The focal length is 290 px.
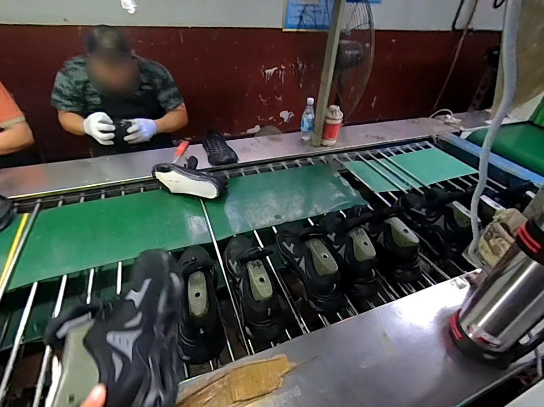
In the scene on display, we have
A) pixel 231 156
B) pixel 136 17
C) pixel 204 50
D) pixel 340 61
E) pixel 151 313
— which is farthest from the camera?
pixel 204 50

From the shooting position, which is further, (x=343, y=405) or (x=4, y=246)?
(x=4, y=246)

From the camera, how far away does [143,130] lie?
1.347 meters

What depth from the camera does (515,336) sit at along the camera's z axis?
58.6cm

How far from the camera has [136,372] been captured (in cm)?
40.6

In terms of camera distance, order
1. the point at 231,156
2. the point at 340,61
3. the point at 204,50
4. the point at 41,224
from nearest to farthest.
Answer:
the point at 41,224 < the point at 231,156 < the point at 340,61 < the point at 204,50

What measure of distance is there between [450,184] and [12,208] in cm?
182.8

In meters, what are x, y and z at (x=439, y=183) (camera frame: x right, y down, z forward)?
(0.828, -0.096, 1.417)

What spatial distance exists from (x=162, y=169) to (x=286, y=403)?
88.1cm

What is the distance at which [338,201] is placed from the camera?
1211 mm

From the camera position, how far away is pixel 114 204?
3.502 feet

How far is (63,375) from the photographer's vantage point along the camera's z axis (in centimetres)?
37.5

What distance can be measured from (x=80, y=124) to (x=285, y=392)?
1.419 meters

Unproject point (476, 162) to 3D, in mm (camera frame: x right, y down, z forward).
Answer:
(1160, -235, 1635)

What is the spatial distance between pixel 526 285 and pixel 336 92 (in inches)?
58.33

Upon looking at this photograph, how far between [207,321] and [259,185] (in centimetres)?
68.3

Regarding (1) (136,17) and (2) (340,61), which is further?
(1) (136,17)

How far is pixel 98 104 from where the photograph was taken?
1.401 m

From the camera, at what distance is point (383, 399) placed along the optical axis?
0.577m

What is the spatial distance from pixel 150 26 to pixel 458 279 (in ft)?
7.925

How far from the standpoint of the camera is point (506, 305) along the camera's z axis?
0.572m

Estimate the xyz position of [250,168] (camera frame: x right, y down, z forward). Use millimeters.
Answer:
(-100, -165, 1343)

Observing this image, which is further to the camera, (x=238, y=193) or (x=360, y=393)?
(x=238, y=193)
